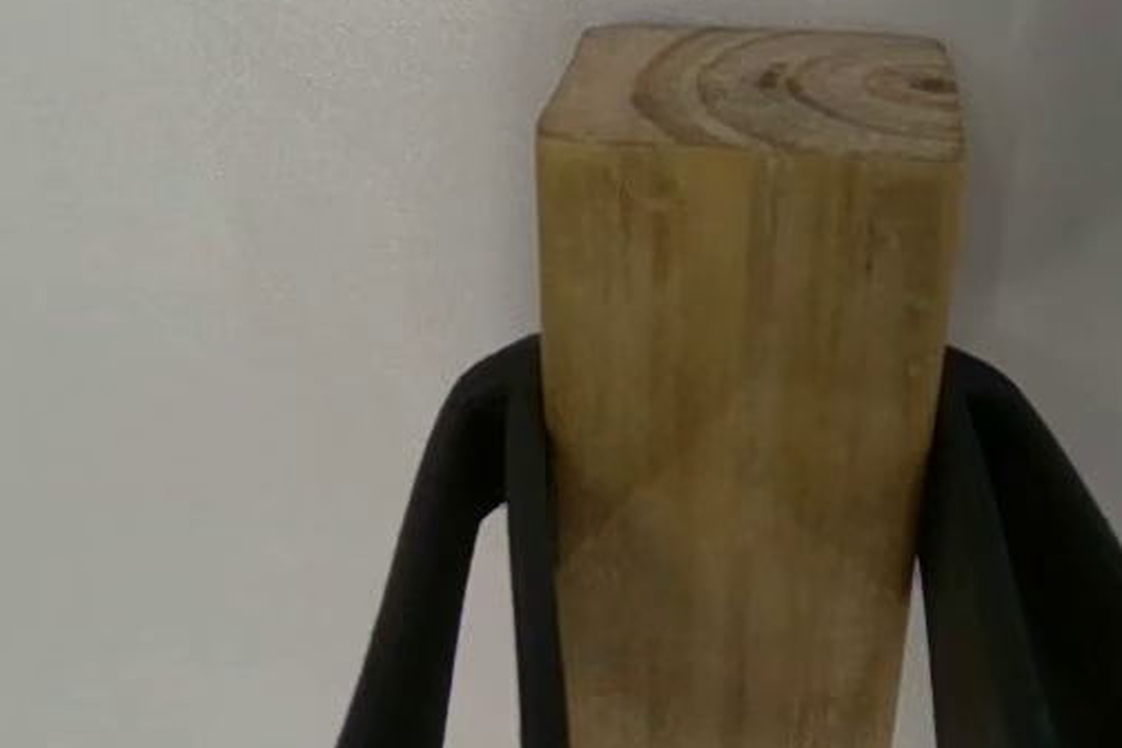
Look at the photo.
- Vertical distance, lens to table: 11.8 cm
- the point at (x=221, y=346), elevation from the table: 0.0 cm
